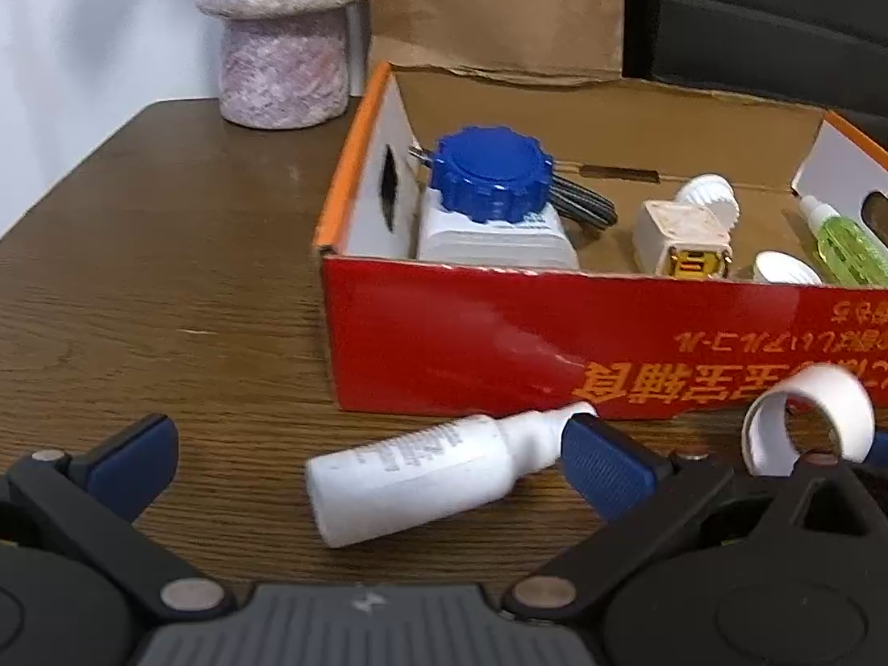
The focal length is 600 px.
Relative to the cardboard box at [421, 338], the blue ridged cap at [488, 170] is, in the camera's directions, 3 centimeters to the right, 6 centimeters up and 5 centimeters forward.
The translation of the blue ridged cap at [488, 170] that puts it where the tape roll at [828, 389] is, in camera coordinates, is 10 centimeters to the right, 8 centimeters down and 10 centimeters back.
